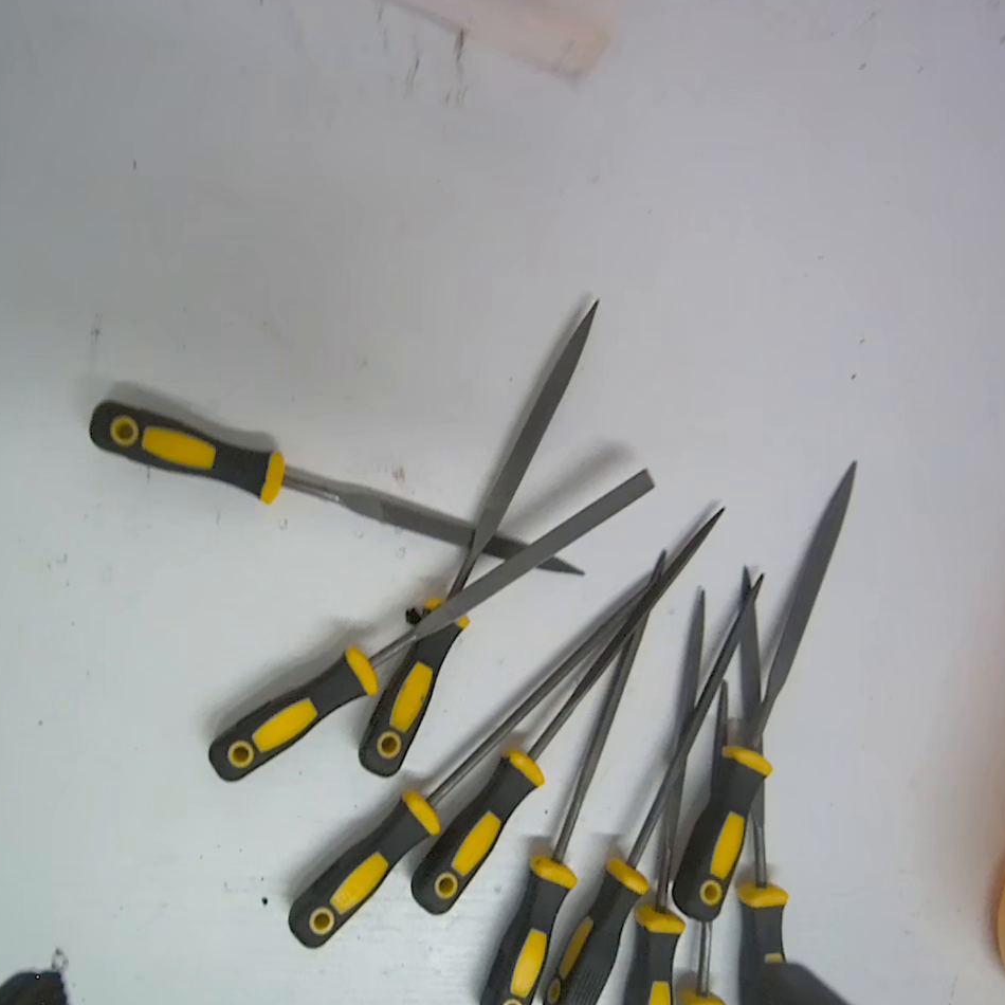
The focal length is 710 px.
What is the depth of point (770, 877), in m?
0.29
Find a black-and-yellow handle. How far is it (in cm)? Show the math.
Location: (350, 882)
Endpoints: (295, 935), (428, 803)
Apparent size = √((428 − 295)² + (935 − 803)²) = 187 px
True size ≈ 6.1 cm
Distance from the camera = focal length × true size / apparent size = 710 × 6.1 / 187 = 23.2 cm
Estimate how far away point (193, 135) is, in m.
0.24
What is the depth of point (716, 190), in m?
0.27
